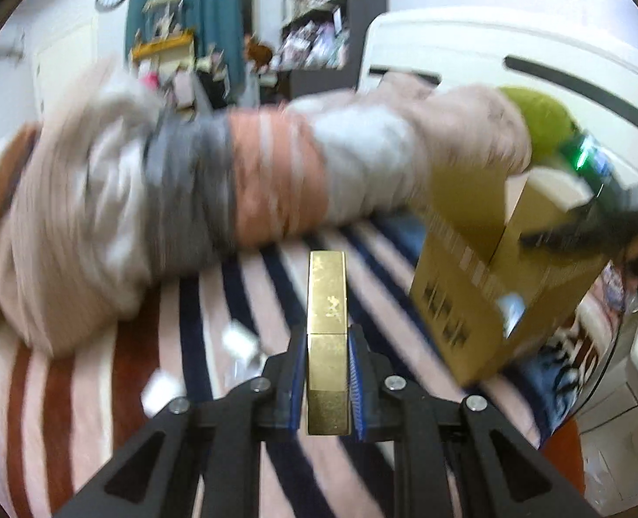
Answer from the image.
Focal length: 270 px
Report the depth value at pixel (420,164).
39.5 cm
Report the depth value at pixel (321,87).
125.6 cm
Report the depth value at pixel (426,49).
79.5 cm
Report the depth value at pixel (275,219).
38.7 cm
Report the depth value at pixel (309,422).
9.5 cm
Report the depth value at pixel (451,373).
25.9 cm
